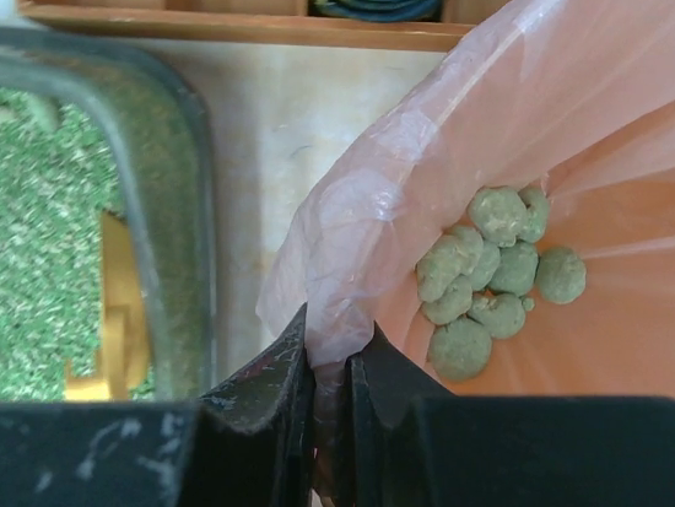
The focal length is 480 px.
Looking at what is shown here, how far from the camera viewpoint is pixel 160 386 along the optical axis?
0.284 meters

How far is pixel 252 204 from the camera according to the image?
13.83 inches

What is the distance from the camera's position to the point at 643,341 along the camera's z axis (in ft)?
0.714

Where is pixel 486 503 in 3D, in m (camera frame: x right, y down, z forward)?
(0.010, 0.016, 0.031)

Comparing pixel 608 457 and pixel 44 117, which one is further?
pixel 44 117

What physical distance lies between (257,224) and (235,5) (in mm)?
149

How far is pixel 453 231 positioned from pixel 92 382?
194 millimetres

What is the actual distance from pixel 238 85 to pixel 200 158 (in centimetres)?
8.7

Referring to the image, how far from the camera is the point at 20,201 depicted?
329mm

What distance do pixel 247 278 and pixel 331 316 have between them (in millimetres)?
267

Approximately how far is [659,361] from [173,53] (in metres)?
0.341

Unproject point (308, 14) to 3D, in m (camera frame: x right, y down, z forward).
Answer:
(-0.017, -0.142, 0.282)

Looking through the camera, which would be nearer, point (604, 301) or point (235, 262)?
point (604, 301)

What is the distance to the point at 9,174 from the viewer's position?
0.335 metres

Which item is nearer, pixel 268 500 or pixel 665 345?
pixel 268 500

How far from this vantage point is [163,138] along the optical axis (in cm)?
25.2

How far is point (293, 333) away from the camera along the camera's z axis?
0.113 m

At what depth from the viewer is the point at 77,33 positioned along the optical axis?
312 mm

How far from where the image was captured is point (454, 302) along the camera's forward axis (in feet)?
0.697

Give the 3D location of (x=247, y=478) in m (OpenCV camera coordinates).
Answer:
(-0.010, 0.024, 0.052)

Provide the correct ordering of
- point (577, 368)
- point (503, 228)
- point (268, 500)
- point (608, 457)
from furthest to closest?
1. point (577, 368)
2. point (503, 228)
3. point (268, 500)
4. point (608, 457)

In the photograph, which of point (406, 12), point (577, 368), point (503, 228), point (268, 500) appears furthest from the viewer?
point (406, 12)

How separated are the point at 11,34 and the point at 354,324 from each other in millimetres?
279
